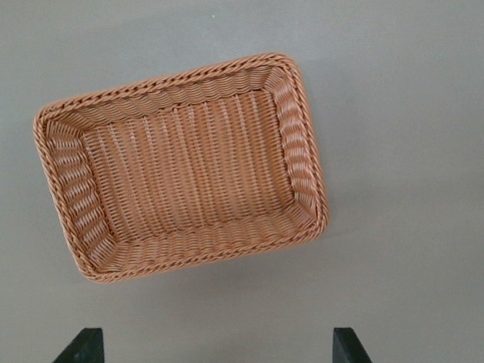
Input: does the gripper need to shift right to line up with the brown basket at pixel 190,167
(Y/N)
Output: N
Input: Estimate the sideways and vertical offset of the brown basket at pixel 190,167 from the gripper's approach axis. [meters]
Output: left: 0.065 meters, then up: 0.059 meters
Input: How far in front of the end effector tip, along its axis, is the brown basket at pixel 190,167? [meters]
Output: 0.391 meters
